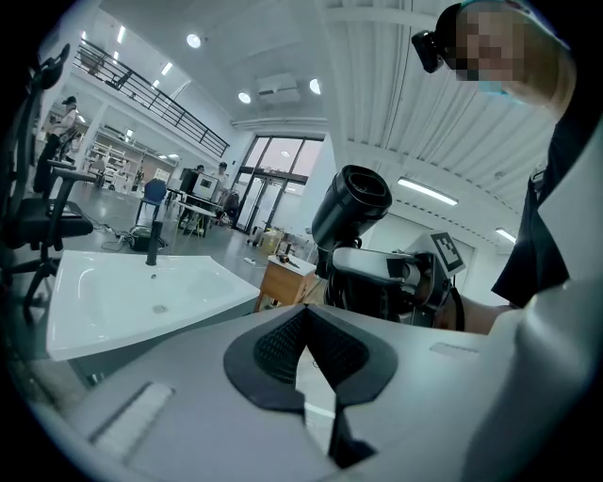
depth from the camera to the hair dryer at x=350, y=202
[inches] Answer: Approximately 5.3 inches
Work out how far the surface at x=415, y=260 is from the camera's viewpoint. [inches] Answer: Approximately 5.4 inches
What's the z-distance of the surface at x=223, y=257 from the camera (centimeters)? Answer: Approximately 219.5 centimeters
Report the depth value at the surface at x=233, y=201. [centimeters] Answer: Approximately 463.1 centimeters
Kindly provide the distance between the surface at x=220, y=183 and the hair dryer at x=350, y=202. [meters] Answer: Approximately 3.030 meters
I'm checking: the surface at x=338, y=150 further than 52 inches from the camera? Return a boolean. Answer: True
